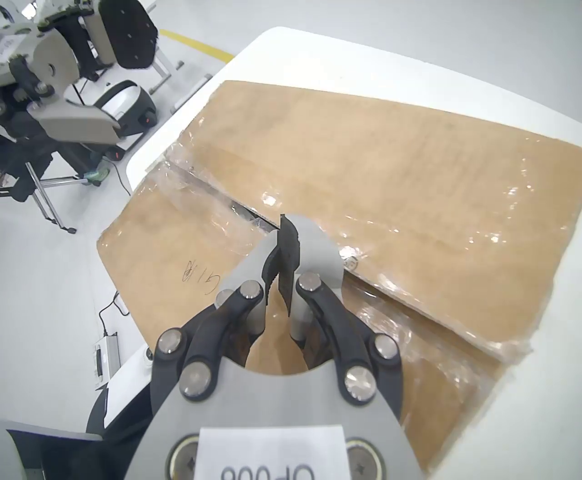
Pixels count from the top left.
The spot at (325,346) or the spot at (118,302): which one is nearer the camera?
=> the spot at (325,346)
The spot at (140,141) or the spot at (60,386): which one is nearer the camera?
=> the spot at (60,386)
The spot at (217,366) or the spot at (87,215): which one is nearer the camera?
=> the spot at (217,366)
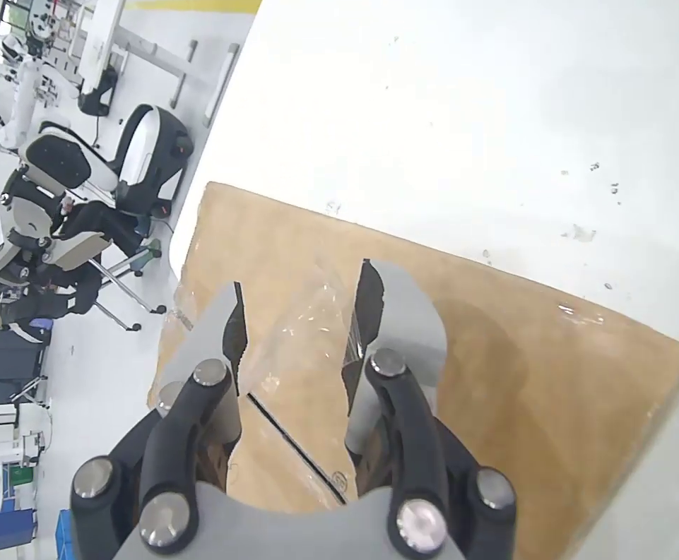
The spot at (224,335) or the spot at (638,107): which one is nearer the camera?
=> the spot at (224,335)
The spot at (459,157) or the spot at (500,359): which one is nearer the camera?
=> the spot at (500,359)
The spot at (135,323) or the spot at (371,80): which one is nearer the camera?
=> the spot at (371,80)
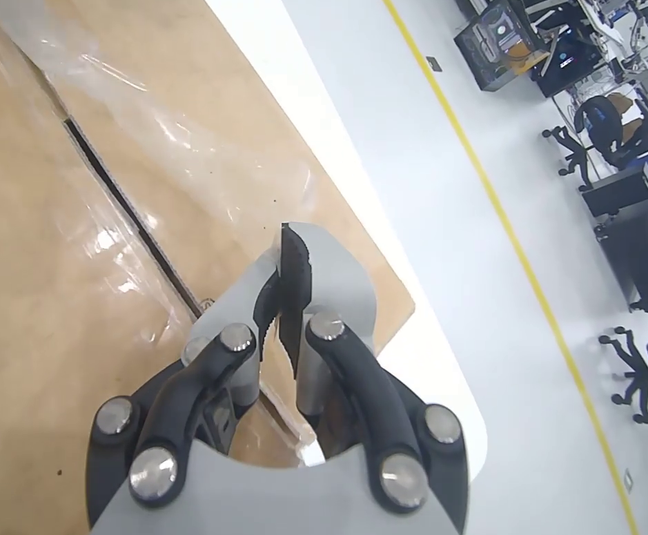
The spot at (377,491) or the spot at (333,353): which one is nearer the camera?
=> the spot at (377,491)
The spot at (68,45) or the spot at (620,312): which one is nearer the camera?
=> the spot at (68,45)
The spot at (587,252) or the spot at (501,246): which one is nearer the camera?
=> the spot at (501,246)
